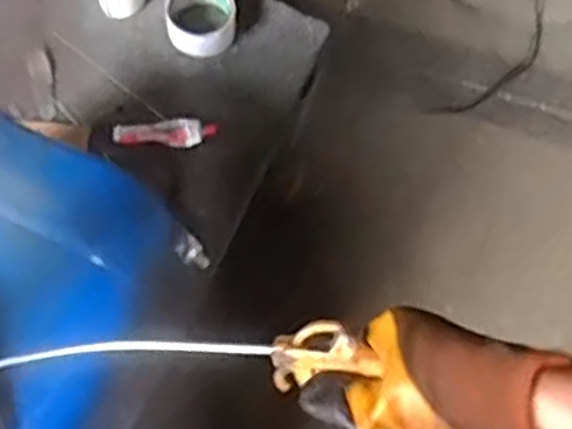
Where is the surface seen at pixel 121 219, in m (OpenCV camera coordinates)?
(-0.144, 0.004, 0.717)

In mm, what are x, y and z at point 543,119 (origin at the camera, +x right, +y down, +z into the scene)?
(456, -168, 1528)

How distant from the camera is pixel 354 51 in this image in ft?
5.168

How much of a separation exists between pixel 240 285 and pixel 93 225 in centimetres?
86.8

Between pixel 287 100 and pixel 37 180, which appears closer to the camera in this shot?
pixel 37 180

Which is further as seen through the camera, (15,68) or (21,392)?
(15,68)

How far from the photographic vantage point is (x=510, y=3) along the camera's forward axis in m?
1.634

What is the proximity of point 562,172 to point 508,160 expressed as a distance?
95 millimetres

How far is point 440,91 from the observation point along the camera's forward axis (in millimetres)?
1552

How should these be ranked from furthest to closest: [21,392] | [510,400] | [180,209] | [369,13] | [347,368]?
[369,13]
[180,209]
[21,392]
[347,368]
[510,400]

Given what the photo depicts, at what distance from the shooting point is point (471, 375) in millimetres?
409

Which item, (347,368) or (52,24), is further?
(52,24)

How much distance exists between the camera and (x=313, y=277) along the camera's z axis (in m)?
1.552

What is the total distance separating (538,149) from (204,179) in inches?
29.69

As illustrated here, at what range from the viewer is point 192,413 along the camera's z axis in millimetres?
1129

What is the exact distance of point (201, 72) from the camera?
1.040m

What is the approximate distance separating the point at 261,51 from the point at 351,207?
52.3 cm

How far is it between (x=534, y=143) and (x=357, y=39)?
369 millimetres

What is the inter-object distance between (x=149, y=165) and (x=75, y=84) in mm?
150

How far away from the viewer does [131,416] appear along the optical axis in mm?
857

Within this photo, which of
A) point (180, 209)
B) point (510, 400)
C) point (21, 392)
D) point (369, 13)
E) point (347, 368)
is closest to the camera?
point (510, 400)

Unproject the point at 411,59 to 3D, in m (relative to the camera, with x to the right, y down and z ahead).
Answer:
(0.228, -0.283, 1.554)

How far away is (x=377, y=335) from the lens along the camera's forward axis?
0.465 metres
